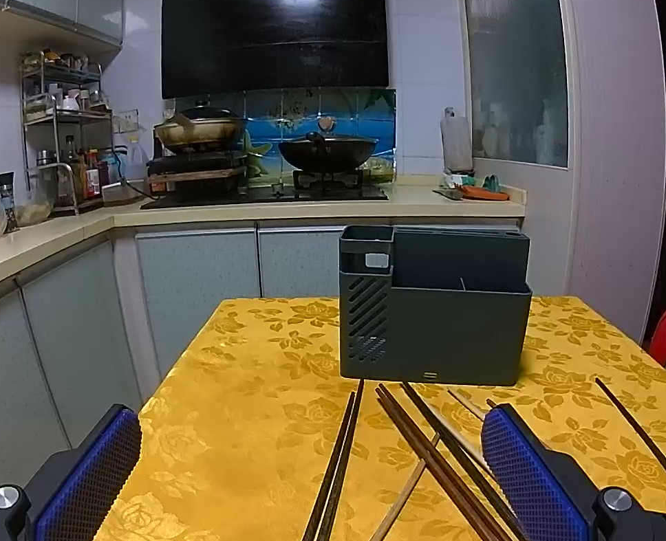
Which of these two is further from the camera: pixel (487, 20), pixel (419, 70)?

Pixel (419, 70)

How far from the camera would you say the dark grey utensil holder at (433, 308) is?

Approximately 0.437 m

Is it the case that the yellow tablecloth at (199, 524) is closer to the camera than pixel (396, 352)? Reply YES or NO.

YES

